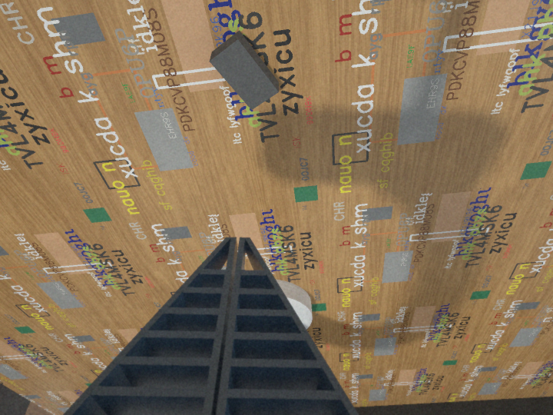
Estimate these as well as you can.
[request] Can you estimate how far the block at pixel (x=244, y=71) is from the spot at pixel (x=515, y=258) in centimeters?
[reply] 28.8
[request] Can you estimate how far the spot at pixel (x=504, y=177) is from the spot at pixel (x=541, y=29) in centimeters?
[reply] 10.3
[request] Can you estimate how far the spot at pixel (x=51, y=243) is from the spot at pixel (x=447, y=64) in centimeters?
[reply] 31.7
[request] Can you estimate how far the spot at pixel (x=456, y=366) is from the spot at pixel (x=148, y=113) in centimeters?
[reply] 48.8
